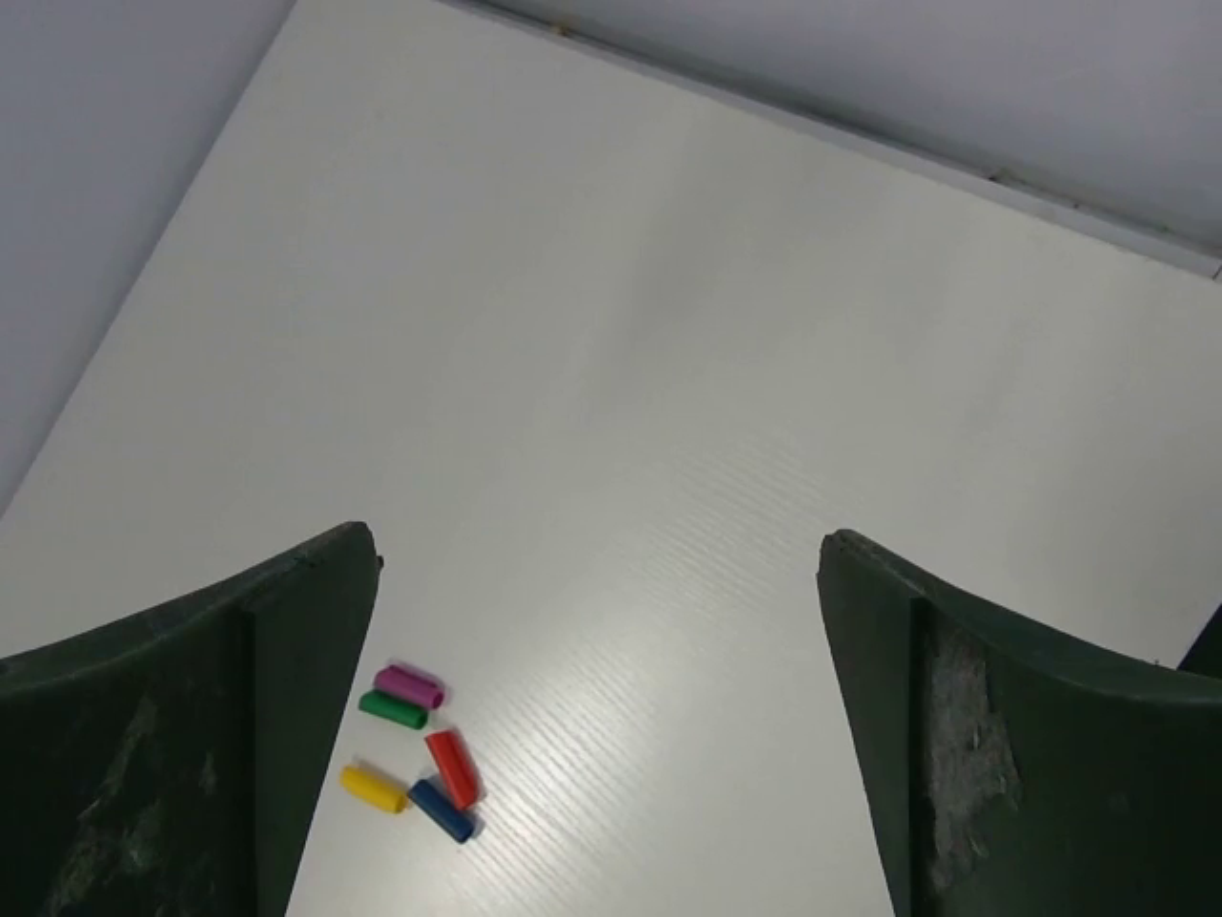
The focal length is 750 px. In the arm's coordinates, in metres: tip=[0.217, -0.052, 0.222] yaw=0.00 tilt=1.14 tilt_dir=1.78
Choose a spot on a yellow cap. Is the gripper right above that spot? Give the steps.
Yellow cap: pixel (388, 797)
Going straight down, the gripper lands at: (819, 582)
Error right in the image ≈ -0.230 m
Error up in the image ≈ -0.110 m
Image right, in the arm's axes = (cos(yaw), sin(yaw)) = (cos(0.00), sin(0.00)) = (1.000, 0.000)
Image up, in the arm's axes = (-sin(yaw), cos(yaw)) = (0.000, 1.000)
Move = error right × image right + error up × image up = -0.230 × (1.000, 0.000) + (-0.110) × (0.000, 1.000) = (-0.230, -0.110) m
Target = tip + move = (0.217, -0.052) + (-0.230, -0.110) = (-0.013, -0.162) m
Distance to move = √((-0.230)² + (-0.110)²) = 0.255 m
Lined up (within 0.02 m)? 0.255 ≥ 0.02, so no
